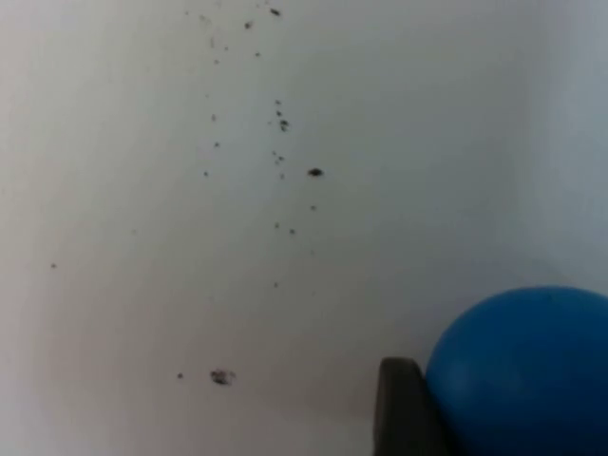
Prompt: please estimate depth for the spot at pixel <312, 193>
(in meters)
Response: 0.116 m

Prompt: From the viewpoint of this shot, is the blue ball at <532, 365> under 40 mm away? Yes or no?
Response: no

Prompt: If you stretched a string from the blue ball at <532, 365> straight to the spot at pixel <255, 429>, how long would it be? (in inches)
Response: 2.5 in

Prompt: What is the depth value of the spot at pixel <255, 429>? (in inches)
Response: 5.0 in

